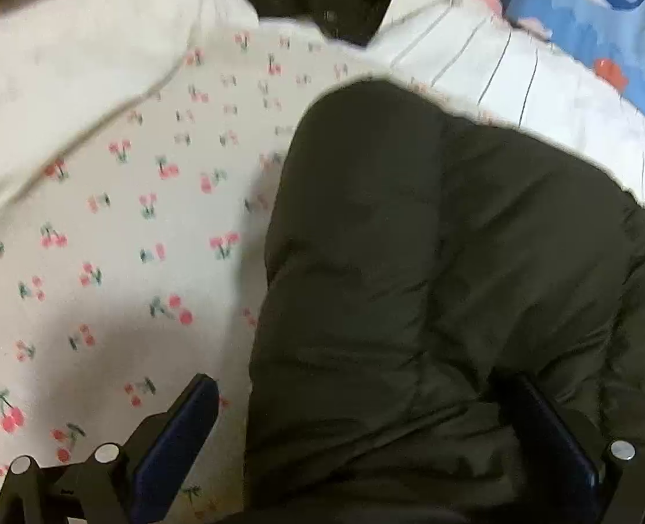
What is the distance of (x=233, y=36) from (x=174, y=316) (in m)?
0.25

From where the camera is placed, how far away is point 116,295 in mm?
139

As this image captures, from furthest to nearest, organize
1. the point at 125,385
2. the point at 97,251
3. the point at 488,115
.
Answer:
the point at 488,115 > the point at 97,251 > the point at 125,385

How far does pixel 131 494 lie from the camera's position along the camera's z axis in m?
0.06

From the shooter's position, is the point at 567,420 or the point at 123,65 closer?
the point at 567,420

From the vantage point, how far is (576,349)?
10.3 cm

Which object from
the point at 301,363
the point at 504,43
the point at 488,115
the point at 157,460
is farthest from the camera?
the point at 504,43

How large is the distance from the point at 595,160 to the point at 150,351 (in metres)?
0.52

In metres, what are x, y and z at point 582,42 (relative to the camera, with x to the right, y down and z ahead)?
(0.540, -0.492, 0.512)

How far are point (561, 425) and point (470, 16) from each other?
2.052 ft

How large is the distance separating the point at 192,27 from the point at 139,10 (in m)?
0.06

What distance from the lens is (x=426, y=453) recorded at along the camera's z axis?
3.30 inches

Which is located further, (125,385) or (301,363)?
(125,385)

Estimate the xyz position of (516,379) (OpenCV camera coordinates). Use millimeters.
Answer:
(61, 37, 96)

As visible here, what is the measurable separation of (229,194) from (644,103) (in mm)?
919

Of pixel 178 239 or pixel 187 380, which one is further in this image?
pixel 178 239

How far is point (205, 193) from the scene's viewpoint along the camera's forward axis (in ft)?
0.60

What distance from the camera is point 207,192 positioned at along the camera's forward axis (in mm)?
183

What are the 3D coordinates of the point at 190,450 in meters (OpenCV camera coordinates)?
(-0.040, 0.054, 0.089)

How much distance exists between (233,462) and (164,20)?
0.942 ft

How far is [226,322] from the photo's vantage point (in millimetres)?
148

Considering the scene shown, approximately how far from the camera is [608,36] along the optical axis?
0.47 metres

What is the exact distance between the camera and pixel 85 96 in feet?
0.55
